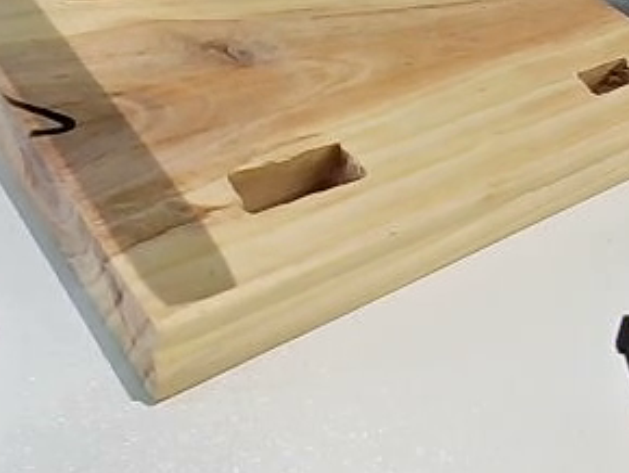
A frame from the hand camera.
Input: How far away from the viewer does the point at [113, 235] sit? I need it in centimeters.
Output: Around 13.0 cm
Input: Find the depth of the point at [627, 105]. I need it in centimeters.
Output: Around 21.6 cm
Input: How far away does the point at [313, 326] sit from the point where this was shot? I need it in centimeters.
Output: Around 15.5 cm
